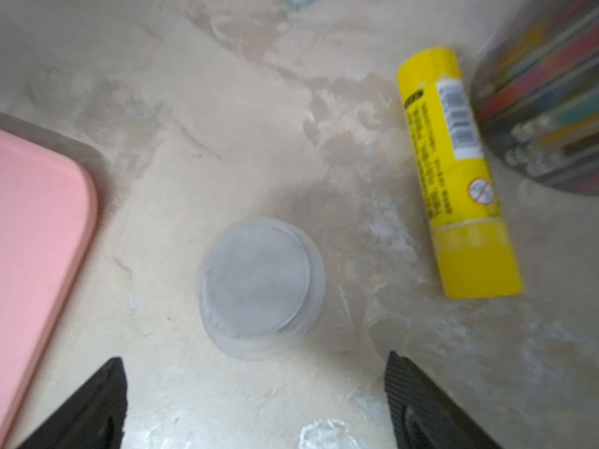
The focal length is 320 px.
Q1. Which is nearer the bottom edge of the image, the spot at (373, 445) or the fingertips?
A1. The spot at (373, 445) is nearer the bottom of the image than the fingertips.

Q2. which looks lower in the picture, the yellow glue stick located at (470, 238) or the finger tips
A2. In the picture, the finger tips appear lower than the yellow glue stick located at (470, 238).

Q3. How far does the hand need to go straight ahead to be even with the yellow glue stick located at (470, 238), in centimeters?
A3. 4 cm in the pointing direction.

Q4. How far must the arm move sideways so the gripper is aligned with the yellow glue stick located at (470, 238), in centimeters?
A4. 8 cm right, roughly.

